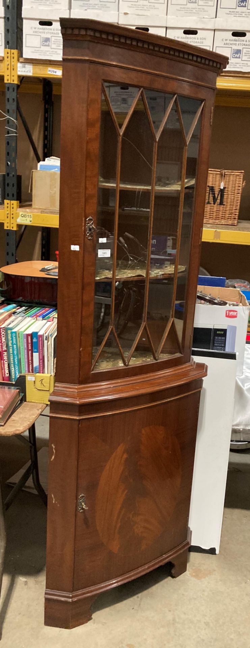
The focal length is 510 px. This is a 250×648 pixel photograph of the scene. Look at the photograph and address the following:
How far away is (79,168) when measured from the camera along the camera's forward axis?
142cm

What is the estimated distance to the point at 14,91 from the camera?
98.0 inches

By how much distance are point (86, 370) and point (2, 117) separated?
2.19m

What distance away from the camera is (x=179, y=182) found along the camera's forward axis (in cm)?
165

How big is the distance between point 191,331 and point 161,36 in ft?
3.06

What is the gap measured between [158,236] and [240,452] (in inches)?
71.8

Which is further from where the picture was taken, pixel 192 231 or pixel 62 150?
pixel 192 231

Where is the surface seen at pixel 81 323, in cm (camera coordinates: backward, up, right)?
(-154, 0, -13)

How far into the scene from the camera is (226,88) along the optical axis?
2.34 metres

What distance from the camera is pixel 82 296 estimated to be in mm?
1519

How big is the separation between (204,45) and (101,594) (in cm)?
229

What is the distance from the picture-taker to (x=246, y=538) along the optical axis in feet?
7.46

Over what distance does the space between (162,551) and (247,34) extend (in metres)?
2.16

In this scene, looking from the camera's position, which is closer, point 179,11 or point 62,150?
point 62,150

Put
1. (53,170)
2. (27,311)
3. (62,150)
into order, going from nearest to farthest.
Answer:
(62,150) < (27,311) < (53,170)

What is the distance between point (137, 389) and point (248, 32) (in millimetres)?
1642

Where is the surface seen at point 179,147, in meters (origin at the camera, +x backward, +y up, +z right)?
(-1.61, 0.55, 0.17)

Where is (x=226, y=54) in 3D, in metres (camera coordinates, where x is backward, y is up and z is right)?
(-2.24, 1.18, 0.44)

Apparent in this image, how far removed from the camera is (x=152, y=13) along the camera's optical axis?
2209mm

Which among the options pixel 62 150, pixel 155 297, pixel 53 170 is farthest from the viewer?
pixel 53 170

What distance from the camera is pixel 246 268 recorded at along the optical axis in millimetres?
3059

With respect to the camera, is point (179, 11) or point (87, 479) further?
point (179, 11)

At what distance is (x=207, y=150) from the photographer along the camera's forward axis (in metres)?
1.68
